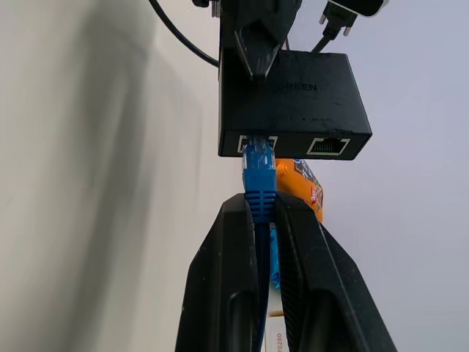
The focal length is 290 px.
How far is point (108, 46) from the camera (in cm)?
21.8
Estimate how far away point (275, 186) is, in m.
0.10
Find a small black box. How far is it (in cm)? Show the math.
Position in the image: (308, 108)
Edge pixels: (220, 102), (362, 106)
Size in pixels = √((362 − 220)² + (106 − 102)²) = 142 px
True size ≈ 5.7 cm
Depth = focal length × true size ÷ size in pixels = 290 × 5.7 ÷ 142 = 11.6 cm
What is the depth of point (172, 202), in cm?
24.7
